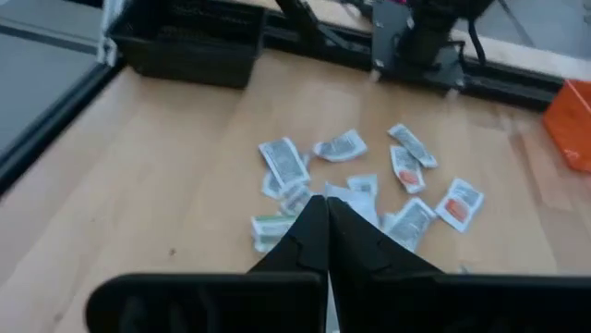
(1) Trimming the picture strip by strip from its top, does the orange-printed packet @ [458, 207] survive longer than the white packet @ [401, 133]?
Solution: yes
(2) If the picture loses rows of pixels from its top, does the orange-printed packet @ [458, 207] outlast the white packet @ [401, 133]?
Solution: yes
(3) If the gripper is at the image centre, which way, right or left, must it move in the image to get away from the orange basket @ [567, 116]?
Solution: left
